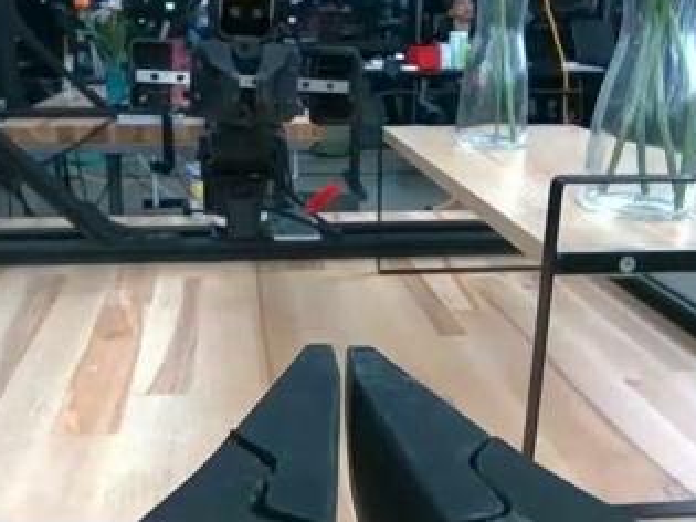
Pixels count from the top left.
camera range to the spot at (65,494)	382 millimetres
camera range to the spot at (533,197)	440 millimetres
camera range to the spot at (529,520)	60 millimetres
camera range to the spot at (635,100)	392 millimetres
